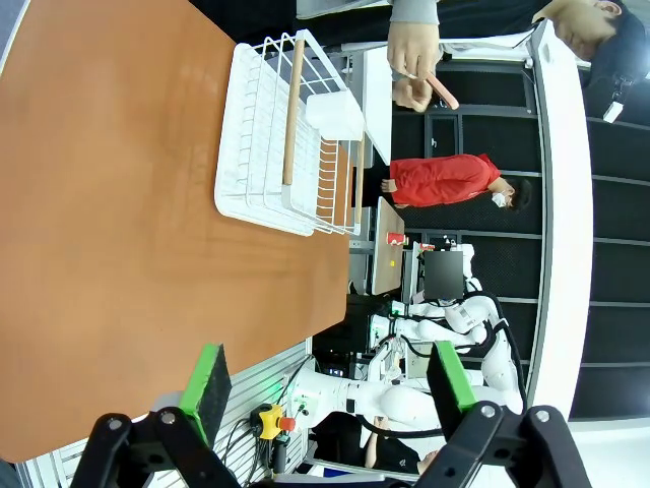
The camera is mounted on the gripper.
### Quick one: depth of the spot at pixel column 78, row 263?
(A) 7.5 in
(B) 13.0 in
(B) 13.0 in

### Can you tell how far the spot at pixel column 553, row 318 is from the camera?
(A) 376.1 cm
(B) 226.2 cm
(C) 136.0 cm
(A) 376.1 cm

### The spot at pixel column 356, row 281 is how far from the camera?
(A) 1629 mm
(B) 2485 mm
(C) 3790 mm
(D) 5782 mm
(B) 2485 mm

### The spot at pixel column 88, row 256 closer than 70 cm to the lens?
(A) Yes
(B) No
(A) Yes

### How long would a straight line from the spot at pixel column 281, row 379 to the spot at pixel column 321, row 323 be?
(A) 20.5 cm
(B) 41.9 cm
(A) 20.5 cm

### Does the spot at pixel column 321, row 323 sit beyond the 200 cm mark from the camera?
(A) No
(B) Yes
(A) No

